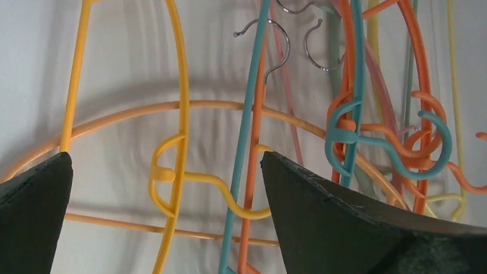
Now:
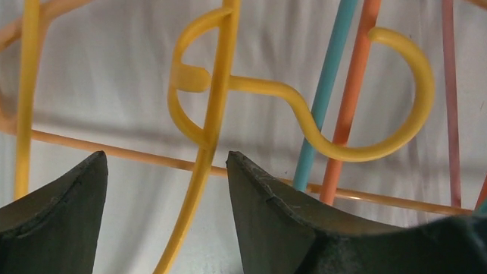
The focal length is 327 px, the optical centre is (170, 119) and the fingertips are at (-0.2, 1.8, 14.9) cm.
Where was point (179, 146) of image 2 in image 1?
[151, 218]
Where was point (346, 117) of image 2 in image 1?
[249, 193]
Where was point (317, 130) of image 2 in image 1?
[234, 202]
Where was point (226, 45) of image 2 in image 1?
[182, 155]
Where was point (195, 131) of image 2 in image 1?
[165, 206]
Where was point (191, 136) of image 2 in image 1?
[163, 209]
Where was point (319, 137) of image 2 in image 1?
[236, 206]
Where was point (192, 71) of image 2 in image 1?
[164, 170]
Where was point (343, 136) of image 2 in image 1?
[249, 204]
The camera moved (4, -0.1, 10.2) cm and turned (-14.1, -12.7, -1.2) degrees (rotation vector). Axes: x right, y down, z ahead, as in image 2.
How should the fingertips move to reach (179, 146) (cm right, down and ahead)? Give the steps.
In image 1: (151, 218)
Lens distortion: small
Corrected for the turn = (151, 218) rotated by (14.1, 12.7, 1.2) degrees = (222, 135)
Shift in x = 222 - 179 = 43 px
Pixels from centre = 222 - 170 = 52 px
Depth = (focal length · move right - pixels from centre · move ahead) / shift = (327 · 4 - 52 · 10.2) / 43 = (1308 - 530.4) / 43 = 777.6 / 43 = 18.1 cm
Right of the camera = (x - centre x) · depth / focal length = (179 - 170) · 18.1 / 327 = 0.5 cm
Down from the camera = (y - centre y) · depth / focal length = (146 - 119) · 18.1 / 327 = 1.5 cm
Offset = (right, down, depth) - fingertips = (0.5, 1.5, 18.1) - (-0.2, 1.8, 14.9) = (0.7, -0.3, 3.2) cm
Between the fingers? no
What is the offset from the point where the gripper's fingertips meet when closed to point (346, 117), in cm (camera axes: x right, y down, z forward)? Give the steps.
In image 1: (249, 193)
Lens distortion: small, but the shift is too small to rely on once the turn is undone
Depth ≈ 15.1 cm
Right of the camera = (x - centre x) · depth / focal length = (346 - 170) · 15.1 / 327 = 8.1 cm
Down from the camera = (y - centre y) · depth / focal length = (117 - 119) · 15.1 / 327 = -0.1 cm
Offset = (right, down, depth) - fingertips = (8.1, -0.1, 15.1) - (-0.2, 1.8, 14.9) = (8.3, -1.9, 0.2) cm
Between the fingers? no
